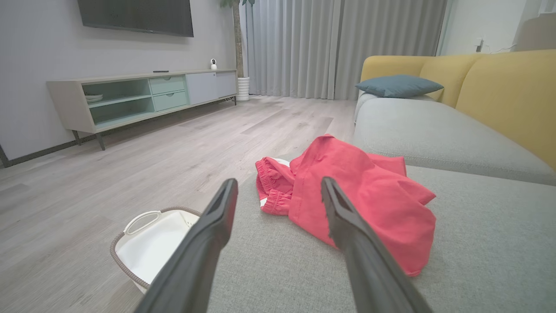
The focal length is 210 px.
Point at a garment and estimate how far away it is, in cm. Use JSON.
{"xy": [369, 196], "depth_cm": 27.8}
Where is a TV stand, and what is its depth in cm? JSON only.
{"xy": [143, 98], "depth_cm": 180.2}
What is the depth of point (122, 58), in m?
1.88
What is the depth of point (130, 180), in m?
1.17
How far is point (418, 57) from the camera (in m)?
2.40
